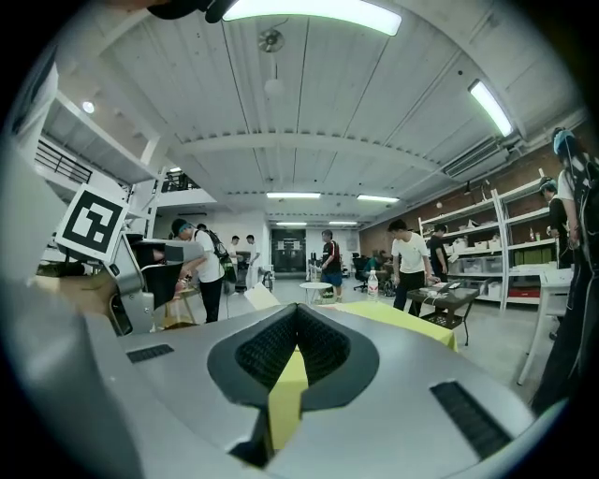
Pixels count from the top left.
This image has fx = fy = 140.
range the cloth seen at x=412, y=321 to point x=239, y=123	2.68 m
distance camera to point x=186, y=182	4.03 m
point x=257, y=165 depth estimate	2.59 m
